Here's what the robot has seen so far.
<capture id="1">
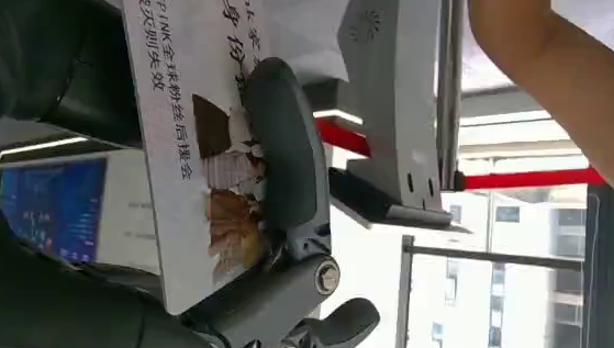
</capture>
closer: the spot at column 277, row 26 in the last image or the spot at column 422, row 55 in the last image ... the spot at column 422, row 55 in the last image
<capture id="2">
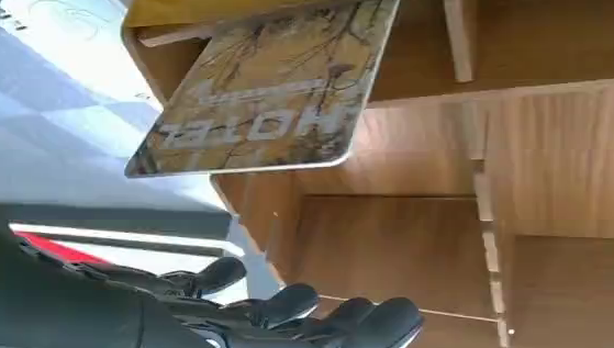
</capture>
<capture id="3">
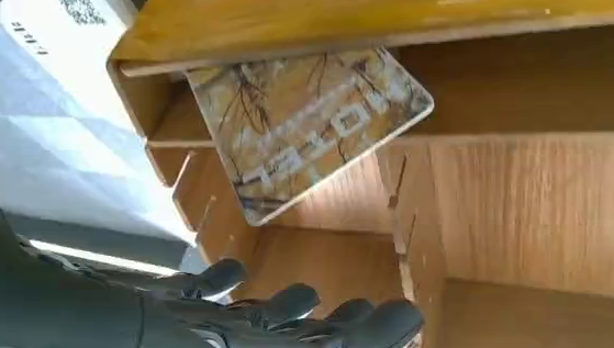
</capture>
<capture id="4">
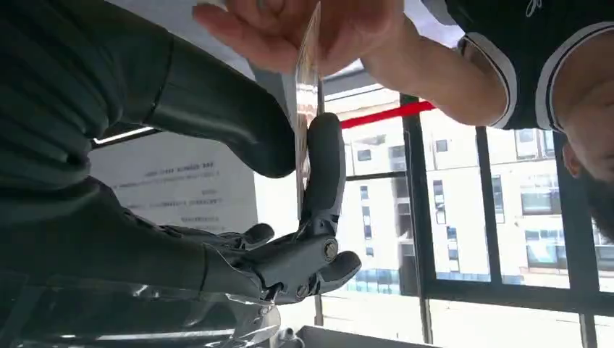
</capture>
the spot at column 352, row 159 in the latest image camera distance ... 4.04 m
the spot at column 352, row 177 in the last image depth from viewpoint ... 4.02 m
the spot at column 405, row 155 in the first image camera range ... 1.21 m
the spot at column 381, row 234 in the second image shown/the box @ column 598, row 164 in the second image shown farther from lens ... the spot at column 381, row 234 in the second image shown
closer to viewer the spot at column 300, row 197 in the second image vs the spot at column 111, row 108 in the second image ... the spot at column 300, row 197 in the second image
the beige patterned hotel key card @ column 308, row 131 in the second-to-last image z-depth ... 0.12 m
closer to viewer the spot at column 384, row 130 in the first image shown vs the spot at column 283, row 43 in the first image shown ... the spot at column 384, row 130 in the first image shown
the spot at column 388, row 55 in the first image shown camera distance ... 1.26 m
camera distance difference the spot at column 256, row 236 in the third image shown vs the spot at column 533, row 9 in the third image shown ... 0.15 m
